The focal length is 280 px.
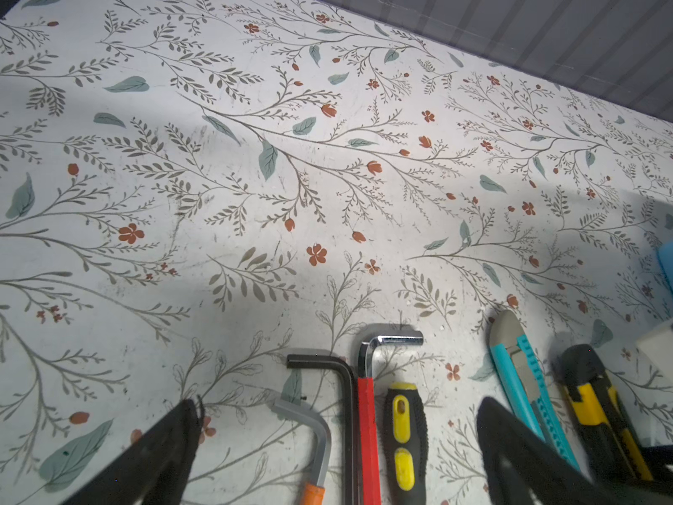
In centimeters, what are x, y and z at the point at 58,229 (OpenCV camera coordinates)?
(-18.0, -1.4, 18.5)

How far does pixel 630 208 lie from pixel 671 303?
0.365 ft

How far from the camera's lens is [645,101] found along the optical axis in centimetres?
48.1

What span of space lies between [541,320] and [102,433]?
1.048 ft

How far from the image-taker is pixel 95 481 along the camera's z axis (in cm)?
6.3

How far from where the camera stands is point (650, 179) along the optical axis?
1.241 ft

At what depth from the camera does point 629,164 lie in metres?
0.379

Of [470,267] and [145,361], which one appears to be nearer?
[145,361]

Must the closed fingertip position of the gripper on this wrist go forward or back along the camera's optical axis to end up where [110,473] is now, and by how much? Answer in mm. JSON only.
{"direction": "back", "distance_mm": 29}

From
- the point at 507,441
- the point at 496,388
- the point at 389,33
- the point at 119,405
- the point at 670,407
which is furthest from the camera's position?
the point at 389,33

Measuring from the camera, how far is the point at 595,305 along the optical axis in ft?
0.876

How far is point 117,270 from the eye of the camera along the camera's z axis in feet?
0.601

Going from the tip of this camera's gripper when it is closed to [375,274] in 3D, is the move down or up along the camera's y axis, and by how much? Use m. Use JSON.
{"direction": "up", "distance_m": 0.034}

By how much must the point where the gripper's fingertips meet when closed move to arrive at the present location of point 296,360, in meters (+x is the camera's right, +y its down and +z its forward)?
(-0.025, 0.013, 0.087)

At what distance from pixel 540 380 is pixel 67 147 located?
384mm

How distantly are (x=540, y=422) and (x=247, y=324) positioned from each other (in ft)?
0.705

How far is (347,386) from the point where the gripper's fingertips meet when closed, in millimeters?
94

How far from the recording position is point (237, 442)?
0.163 metres

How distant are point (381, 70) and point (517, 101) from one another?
0.641 feet

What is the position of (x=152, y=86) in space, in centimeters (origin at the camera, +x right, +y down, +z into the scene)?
(-16.0, -13.5, 24.8)

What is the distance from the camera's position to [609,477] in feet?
0.626

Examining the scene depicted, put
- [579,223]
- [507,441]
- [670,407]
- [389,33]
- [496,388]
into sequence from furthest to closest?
1. [389,33]
2. [579,223]
3. [670,407]
4. [496,388]
5. [507,441]

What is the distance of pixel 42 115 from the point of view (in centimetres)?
21.3

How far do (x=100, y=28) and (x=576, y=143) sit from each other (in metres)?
0.546

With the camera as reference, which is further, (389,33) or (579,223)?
(389,33)

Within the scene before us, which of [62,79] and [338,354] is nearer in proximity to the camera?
[338,354]

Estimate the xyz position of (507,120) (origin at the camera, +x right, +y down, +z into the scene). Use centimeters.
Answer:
(21.5, -15.4, 35.6)
